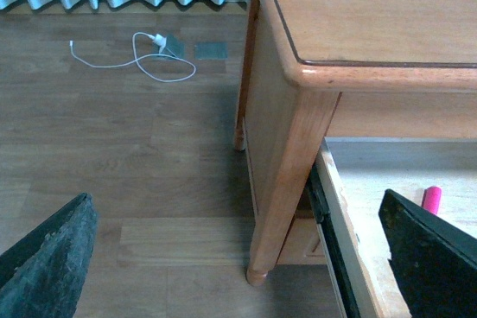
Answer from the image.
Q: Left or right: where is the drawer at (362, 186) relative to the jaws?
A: Right.
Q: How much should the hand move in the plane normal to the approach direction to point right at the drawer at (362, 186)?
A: Right by 198 mm, then down by 206 mm.
